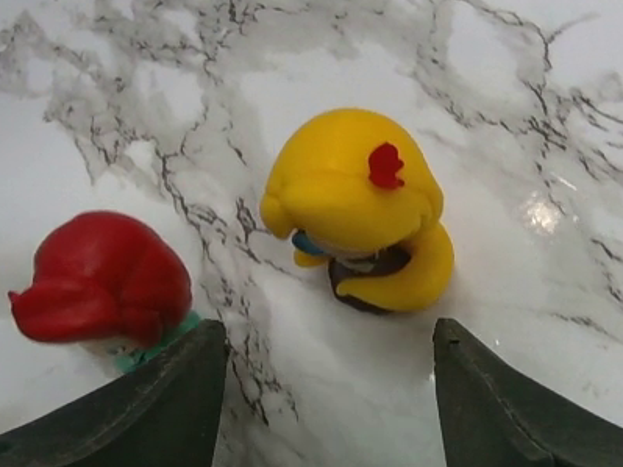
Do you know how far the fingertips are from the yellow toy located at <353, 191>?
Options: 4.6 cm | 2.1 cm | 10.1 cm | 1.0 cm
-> 4.6 cm
